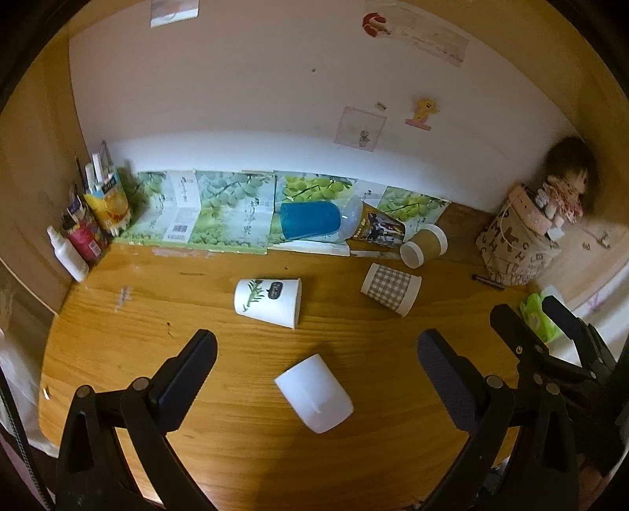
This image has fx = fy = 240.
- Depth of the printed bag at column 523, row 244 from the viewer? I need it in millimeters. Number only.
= 379
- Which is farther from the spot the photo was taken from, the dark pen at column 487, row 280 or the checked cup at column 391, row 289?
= dark pen
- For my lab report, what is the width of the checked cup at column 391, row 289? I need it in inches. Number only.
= 2.3
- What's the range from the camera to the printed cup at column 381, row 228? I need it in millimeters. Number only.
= 419
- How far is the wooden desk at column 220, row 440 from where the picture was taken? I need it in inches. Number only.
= 9.1
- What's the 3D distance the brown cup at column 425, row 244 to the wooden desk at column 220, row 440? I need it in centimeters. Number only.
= 46.1
